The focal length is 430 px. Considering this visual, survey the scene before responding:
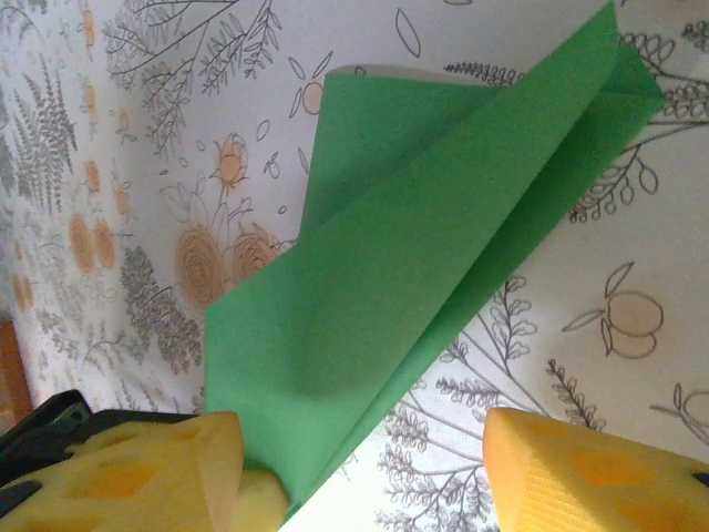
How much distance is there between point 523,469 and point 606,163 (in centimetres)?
5.8

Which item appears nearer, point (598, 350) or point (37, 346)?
point (598, 350)

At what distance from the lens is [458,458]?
11.6cm

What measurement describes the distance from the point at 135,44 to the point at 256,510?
0.194m

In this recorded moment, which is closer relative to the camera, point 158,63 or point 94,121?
point 158,63

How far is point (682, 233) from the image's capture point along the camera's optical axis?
3.01 inches

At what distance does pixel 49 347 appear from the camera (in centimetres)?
38.6

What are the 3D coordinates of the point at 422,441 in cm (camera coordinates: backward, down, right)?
(-12.4, 5.0, 1.9)

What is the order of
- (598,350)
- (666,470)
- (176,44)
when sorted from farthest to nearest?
(176,44), (598,350), (666,470)

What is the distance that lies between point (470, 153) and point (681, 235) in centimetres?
4.0

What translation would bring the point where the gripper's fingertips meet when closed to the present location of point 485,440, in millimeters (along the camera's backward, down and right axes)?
(0, 2, 27)

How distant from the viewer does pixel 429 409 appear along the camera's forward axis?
0.394ft

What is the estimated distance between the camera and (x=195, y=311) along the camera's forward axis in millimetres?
196

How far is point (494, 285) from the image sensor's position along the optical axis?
0.100m

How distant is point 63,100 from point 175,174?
0.444ft

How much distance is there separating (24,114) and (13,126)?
0.122 feet

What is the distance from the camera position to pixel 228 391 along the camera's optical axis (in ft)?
0.387

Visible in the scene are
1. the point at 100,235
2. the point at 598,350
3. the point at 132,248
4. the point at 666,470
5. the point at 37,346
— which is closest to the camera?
the point at 666,470

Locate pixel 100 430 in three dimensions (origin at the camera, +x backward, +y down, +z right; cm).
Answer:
(-13.9, 5.4, -8.4)

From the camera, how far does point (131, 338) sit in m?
0.253

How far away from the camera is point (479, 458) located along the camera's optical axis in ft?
0.368

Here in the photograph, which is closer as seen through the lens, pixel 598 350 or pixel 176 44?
pixel 598 350

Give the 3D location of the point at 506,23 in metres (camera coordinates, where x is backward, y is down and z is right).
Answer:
(-0.089, -0.050, 0.031)

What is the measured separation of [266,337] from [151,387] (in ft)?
0.583

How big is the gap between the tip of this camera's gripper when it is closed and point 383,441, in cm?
4.5

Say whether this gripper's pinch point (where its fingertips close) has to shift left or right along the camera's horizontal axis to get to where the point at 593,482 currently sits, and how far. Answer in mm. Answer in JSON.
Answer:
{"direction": "right", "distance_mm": 34}

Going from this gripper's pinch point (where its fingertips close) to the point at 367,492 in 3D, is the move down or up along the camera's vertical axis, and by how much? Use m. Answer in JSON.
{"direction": "down", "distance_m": 0.040}
